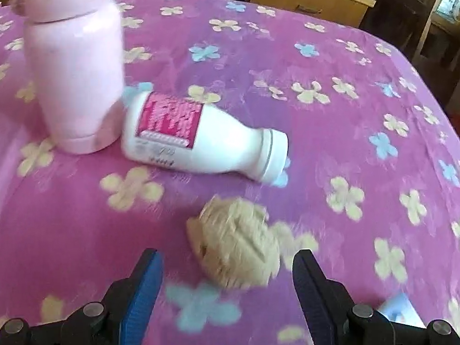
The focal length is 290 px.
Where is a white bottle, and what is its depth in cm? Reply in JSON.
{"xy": [203, 138], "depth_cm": 17.5}
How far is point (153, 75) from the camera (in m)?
0.267
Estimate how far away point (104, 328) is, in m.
0.070
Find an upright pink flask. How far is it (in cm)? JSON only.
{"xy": [76, 67], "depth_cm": 14.1}
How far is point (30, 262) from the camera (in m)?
0.150
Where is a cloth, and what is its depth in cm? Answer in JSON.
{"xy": [370, 94], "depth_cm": 32.7}
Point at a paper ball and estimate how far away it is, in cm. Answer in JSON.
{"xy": [234, 245], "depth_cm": 13.9}
